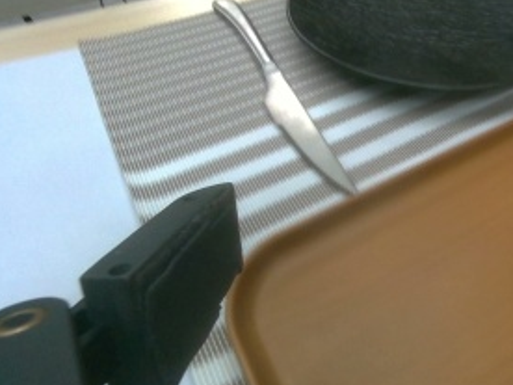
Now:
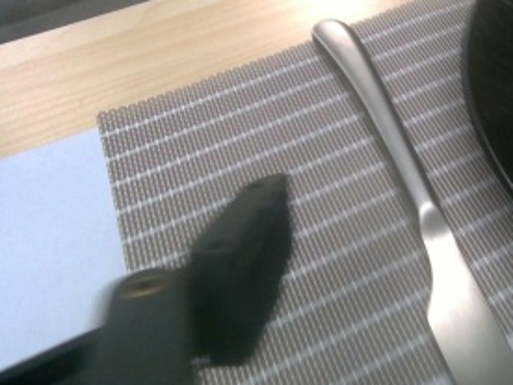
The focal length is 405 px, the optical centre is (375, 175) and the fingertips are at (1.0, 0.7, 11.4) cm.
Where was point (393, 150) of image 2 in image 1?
[253, 46]
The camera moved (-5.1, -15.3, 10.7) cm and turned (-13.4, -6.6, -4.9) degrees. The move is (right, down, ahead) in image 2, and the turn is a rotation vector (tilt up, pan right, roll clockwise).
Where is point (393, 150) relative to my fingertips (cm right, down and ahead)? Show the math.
Same point in image 1: (253, 46)
Lens distortion: small
Without the rotation = (253, 46) rotated by (13.4, 6.6, 4.9) degrees = (308, -73)
Shift in y = -73 - 150 = -223 px
Pixels from centre = -73 - 175 = -248 px
Depth = (focal length * move down - pixels from centre * move ahead) / shift = (405 * (-15.3) - (-248) * 10.7) / (-223) = (-6196.5 - (-2653.6)) / (-223) = -3542.9 / (-223) = 15.9 cm
Right of the camera = (x - centre x) * depth / focal length = (393 - 375) * 15.9 / 405 = 0.7 cm
Down from the camera = (y - centre y) * depth / focal length = (150 - 175) * 15.9 / 405 = -1.0 cm
Offset = (right, down, depth) - fingertips = (0.7, -1.0, 15.9) - (1.0, 0.7, 11.4) = (-0.3, -1.7, 4.5) cm
Between the fingers? no
